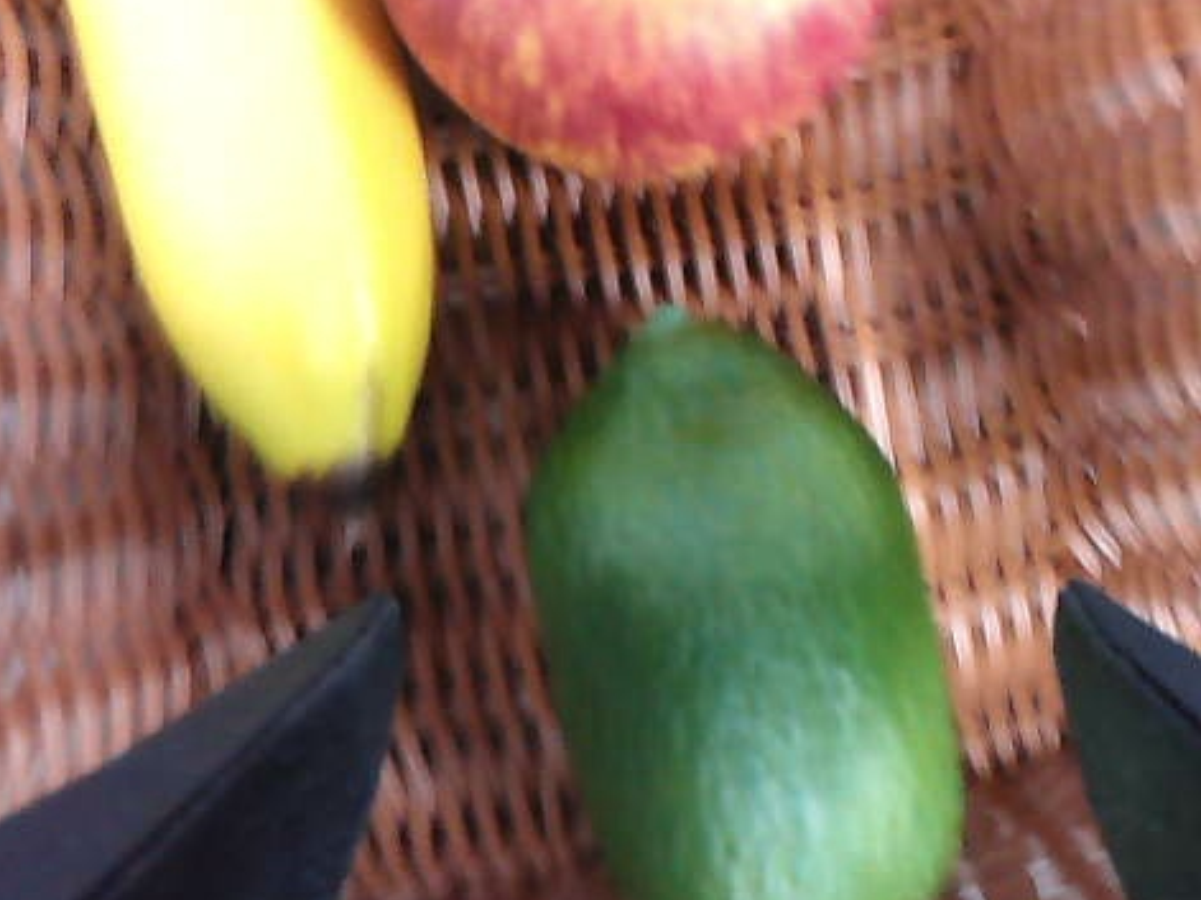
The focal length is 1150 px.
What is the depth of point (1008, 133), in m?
0.189
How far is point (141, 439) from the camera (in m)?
0.172
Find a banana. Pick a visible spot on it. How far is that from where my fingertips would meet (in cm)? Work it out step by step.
Where the fingertips would meet: at (742, 621), depth ≈ 12.3 cm
Banana: at (233, 87), depth ≈ 14.6 cm
Forward = object depth - fingertip depth = 14.6 - 12.3 = 2.3 cm
Right of the fingertips ≈ -6.4 cm
Down from the fingertips ≈ -6.2 cm
Total distance = √(forward² + right² + down²) = √(2.3² + (-6.4)² + (-6.2)²) = 9.2 cm
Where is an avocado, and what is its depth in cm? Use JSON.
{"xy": [745, 651], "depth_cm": 13.3}
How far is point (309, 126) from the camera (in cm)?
14.8
